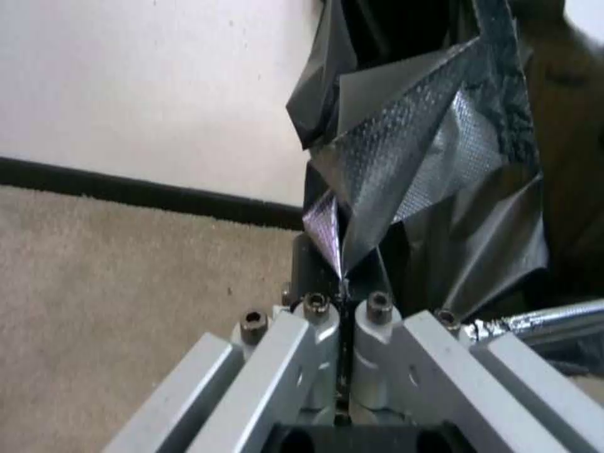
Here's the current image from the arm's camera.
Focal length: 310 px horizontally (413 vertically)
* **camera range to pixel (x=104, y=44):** 20.7 inches.
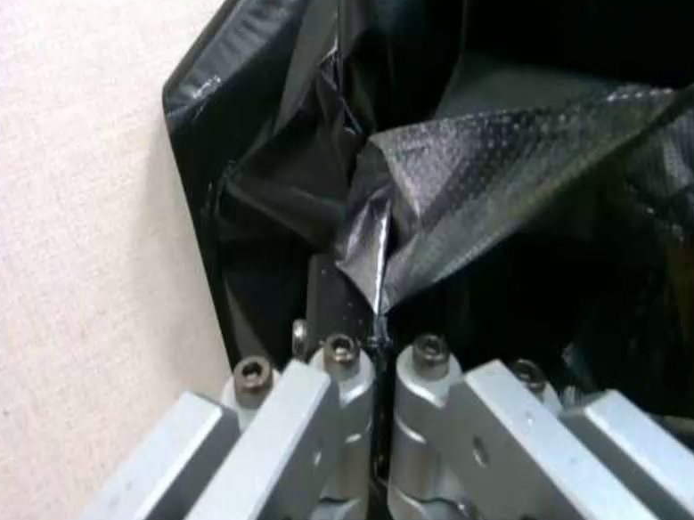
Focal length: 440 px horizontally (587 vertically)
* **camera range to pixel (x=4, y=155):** 6.9 inches.
